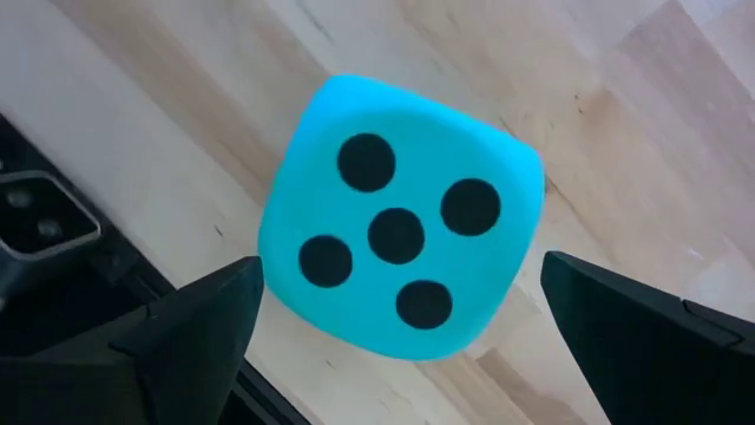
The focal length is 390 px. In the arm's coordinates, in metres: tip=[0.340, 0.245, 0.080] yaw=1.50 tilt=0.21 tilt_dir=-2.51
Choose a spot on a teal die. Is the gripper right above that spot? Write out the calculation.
Teal die: pixel (395, 237)
Spot straight below the gripper: (415, 264)
Error right in the image ~ -0.007 m
Error up in the image ~ 0.009 m
Image right, in the arm's axes = (cos(yaw), sin(yaw)) = (cos(1.50), sin(1.50)) = (0.071, 0.997)
Image up, in the arm's axes = (-sin(yaw), cos(yaw)) = (-0.997, 0.071)
Move = error right * image right + error up * image up = -0.007 * (0.071, 0.997) + 0.009 * (-0.997, 0.071) = (-0.009, -0.006) m
New position = tip + move = (0.340, 0.245) + (-0.009, -0.006) = (0.331, 0.239) m
Length of the move = sqrt((-0.009)**2 + (-0.006)**2) = 0.011 m
Lined up (within 0.02 m)? 0.011 < 0.02, so yes
